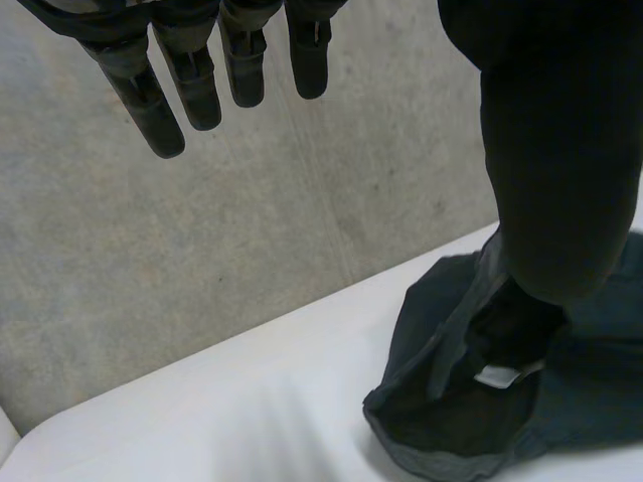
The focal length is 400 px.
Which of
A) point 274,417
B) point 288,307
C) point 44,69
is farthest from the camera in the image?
point 288,307

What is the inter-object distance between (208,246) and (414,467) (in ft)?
1.485

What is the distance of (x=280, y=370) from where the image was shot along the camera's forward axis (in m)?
0.513

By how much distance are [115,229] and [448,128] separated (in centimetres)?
59.2

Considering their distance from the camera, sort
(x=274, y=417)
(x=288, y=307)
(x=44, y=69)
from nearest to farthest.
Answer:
(x=274, y=417) → (x=44, y=69) → (x=288, y=307)

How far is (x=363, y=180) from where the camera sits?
0.696m

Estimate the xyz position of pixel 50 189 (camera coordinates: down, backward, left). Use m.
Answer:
(-0.073, -0.555, 0.383)

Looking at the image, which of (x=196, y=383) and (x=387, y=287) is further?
(x=387, y=287)

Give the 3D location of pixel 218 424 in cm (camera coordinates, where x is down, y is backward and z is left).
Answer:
(20.8, -44.4, 11.6)

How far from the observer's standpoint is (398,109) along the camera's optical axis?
69.3 cm

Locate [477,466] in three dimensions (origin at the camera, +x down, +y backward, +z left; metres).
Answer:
(0.160, -0.277, -0.111)

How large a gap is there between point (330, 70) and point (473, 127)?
0.296 m

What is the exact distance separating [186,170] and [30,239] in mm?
238

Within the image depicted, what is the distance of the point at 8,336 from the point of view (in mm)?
568

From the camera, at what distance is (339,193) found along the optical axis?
68.7 cm

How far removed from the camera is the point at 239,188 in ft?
2.082

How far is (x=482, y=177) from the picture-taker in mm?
769

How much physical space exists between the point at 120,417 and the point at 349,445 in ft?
1.159

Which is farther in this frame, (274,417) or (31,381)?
(31,381)

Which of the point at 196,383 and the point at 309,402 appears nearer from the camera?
the point at 309,402

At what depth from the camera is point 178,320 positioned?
2.097 feet

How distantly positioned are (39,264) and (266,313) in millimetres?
345

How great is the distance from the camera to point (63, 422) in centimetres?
57.0
